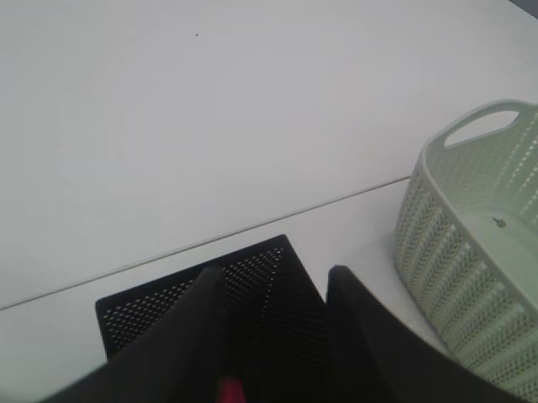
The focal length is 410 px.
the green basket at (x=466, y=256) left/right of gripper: right
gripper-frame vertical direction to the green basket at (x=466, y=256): down
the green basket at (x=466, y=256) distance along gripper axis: 7.9 cm
